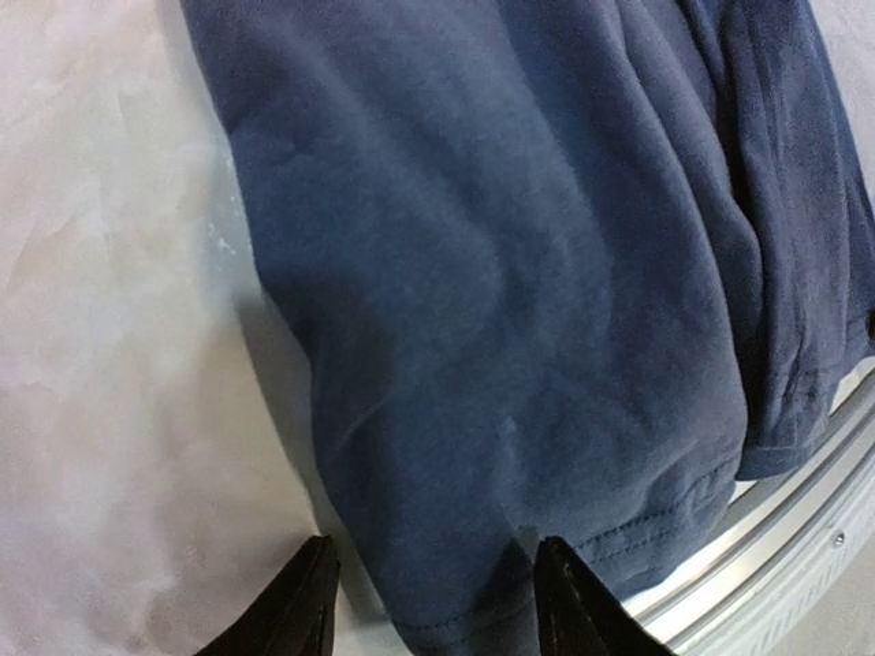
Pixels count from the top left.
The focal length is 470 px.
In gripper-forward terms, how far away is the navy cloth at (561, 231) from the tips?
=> ~30 mm.
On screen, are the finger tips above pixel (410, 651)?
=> Yes.
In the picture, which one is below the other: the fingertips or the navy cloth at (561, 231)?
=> The fingertips.
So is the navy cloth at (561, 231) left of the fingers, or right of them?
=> Right.
